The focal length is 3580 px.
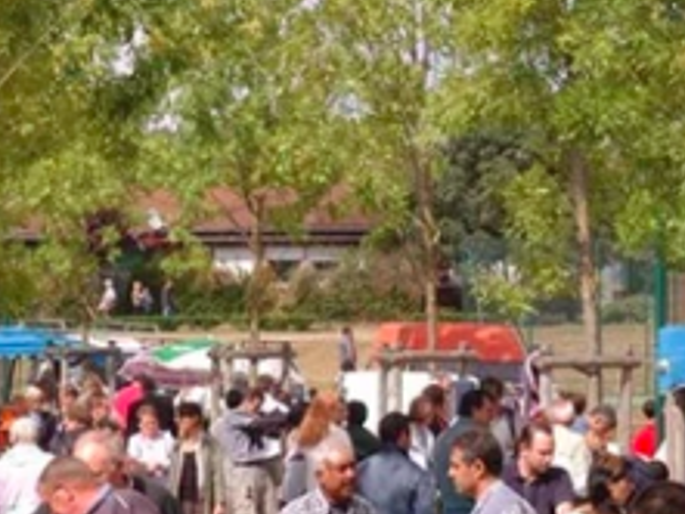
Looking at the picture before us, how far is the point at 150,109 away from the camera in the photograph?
25724 mm

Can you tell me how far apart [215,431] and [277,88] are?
25.4 metres

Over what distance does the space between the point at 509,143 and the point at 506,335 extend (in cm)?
2229

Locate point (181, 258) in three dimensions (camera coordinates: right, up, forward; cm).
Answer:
(-313, -3, 7007)

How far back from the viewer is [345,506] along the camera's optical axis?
48.4 ft

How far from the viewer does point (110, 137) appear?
84.3 ft

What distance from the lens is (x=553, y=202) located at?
4712 centimetres

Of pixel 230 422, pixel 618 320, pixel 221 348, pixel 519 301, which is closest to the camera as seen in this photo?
pixel 230 422

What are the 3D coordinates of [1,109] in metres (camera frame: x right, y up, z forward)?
(-2.31, 1.00, 24.51)

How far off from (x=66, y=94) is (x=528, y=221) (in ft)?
72.1

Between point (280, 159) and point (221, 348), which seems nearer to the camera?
point (221, 348)

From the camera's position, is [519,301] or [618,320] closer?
[519,301]

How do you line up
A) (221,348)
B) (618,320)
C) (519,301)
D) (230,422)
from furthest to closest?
(618,320), (519,301), (221,348), (230,422)

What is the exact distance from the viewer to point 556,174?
156ft

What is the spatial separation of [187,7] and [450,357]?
567 inches

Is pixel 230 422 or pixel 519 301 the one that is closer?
pixel 230 422

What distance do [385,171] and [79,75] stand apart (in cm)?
3036

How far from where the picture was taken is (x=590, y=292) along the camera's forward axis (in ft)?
146

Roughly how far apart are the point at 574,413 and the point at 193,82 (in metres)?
5.95

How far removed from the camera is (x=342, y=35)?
52864 mm

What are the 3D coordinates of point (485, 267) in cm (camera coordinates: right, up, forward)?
(233, -18, 5850)

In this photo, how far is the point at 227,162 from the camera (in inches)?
2302

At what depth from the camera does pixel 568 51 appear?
39332 mm
